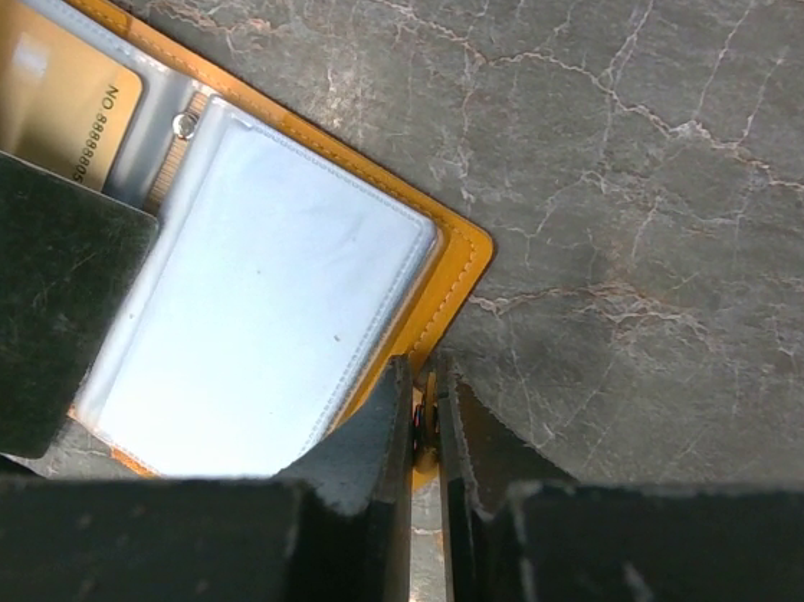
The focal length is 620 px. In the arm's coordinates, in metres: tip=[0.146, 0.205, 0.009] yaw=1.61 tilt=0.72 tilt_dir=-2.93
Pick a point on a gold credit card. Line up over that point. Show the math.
Gold credit card: pixel (12, 84)
Where the gripper would land: (430, 361)
Gap right in the picture ≈ -0.101 m
Gap up in the picture ≈ 0.067 m
Picture right, in the arm's axes = (cos(yaw), sin(yaw)) = (cos(1.61), sin(1.61)) = (-0.039, 0.999)
Picture up, in the arm's axes = (-sin(yaw), cos(yaw)) = (-0.999, -0.039)
Move = gap right × picture right + gap up × picture up = -0.101 × (-0.039, 0.999) + 0.067 × (-0.999, -0.039) = (-0.063, -0.104) m
Goal = tip + move = (0.146, 0.205) + (-0.063, -0.104) = (0.083, 0.101) m
Length of the move = √((-0.063)² + (-0.104)²) = 0.122 m
Lined up already (within 0.02 m)? 0.122 ≥ 0.02, so no
